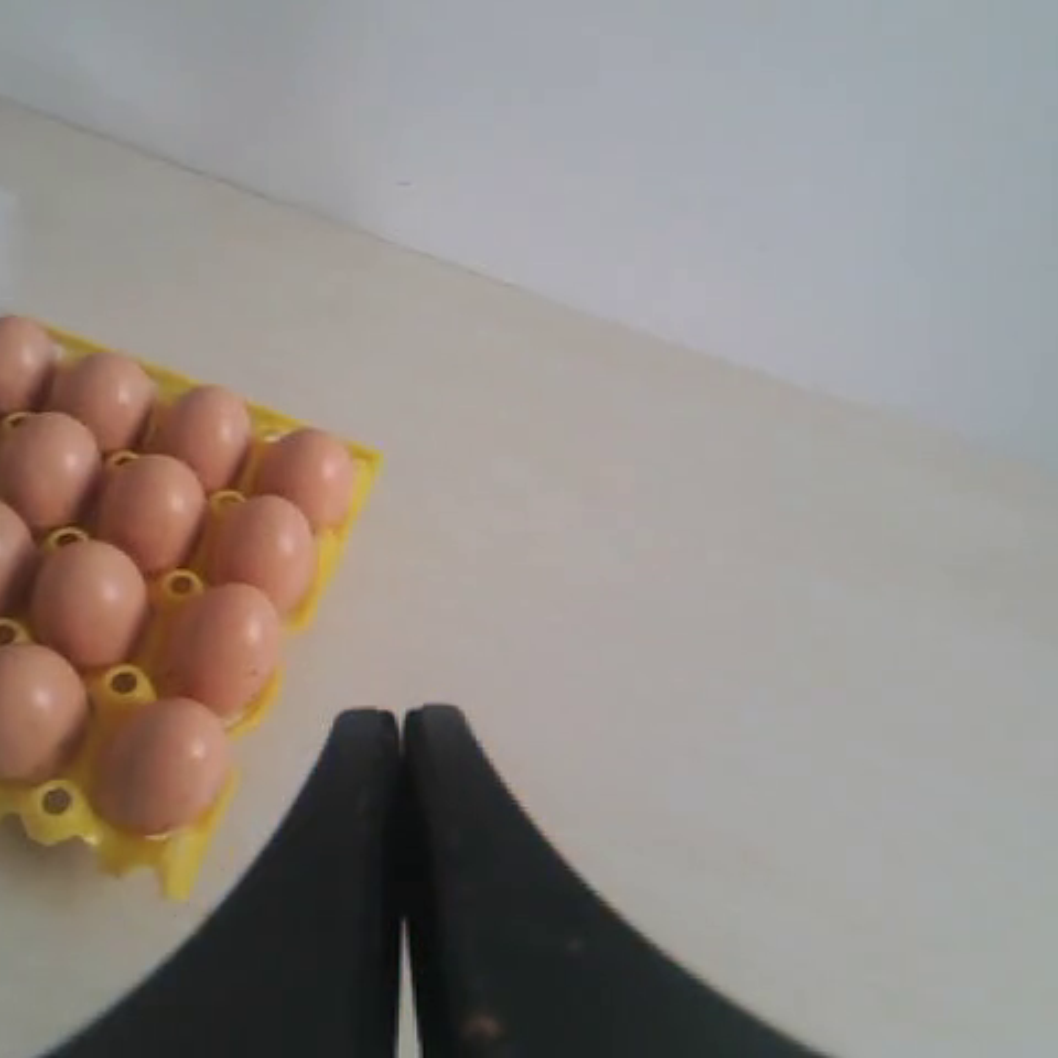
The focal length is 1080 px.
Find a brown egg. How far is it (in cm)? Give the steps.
Location: (164, 765)
Edge pixels: (117, 825), (208, 711)
Span in pixels = √((208 − 117)² + (825 − 711)²) = 146 px
Actual span ≈ 4.8 cm
Distance from the camera = focal length × actual span / span in pixels = 1080 × 4.8 / 146 = 35.5 cm
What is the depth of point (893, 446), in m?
0.667
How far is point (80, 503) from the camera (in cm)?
43.2
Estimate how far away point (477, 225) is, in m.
0.661
